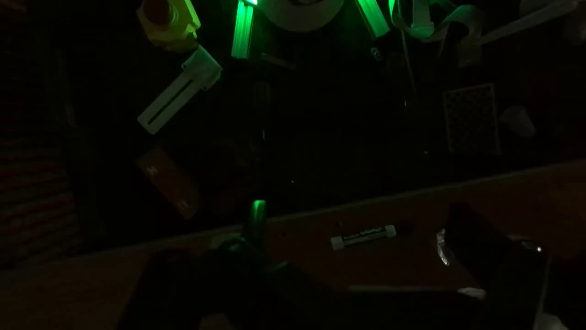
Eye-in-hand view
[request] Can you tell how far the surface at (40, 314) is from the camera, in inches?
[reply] 20.7 inches
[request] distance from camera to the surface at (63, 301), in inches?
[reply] 20.5 inches
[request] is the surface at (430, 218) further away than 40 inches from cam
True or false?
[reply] false
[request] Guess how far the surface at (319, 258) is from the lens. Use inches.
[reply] 19.7 inches
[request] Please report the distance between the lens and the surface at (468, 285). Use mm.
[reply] 501 millimetres
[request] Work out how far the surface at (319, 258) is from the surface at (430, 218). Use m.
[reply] 0.173 metres
